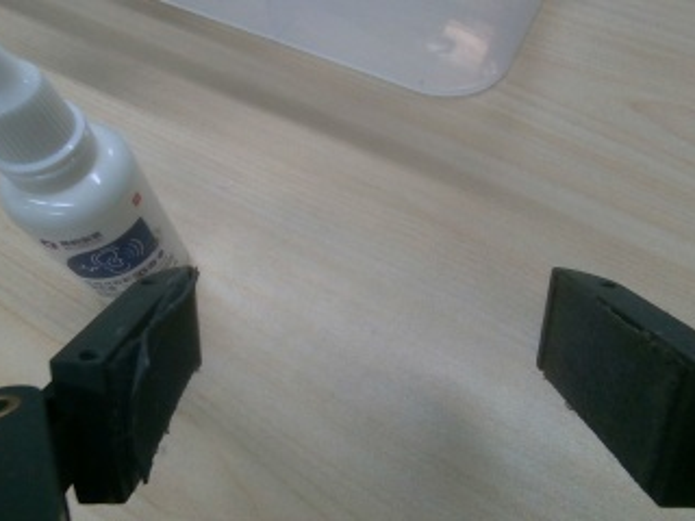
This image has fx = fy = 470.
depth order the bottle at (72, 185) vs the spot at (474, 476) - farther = the spot at (474, 476)
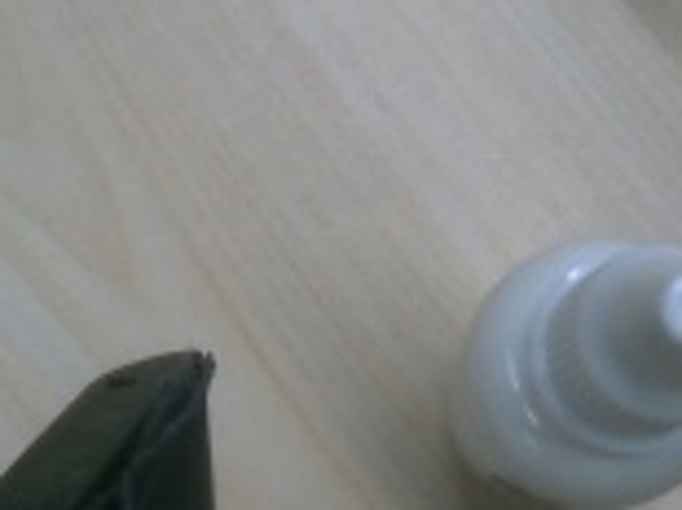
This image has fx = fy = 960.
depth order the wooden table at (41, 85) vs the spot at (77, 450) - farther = the wooden table at (41, 85)
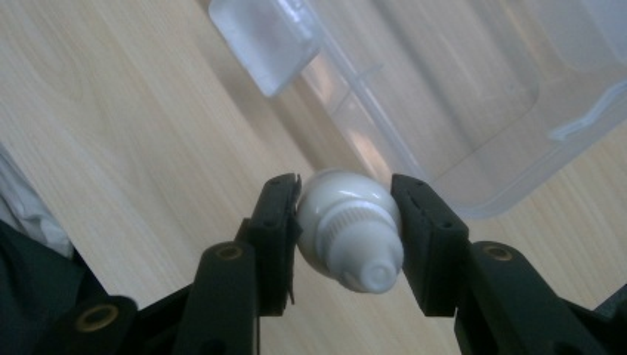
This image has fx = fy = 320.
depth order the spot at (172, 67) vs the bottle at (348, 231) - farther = the spot at (172, 67)
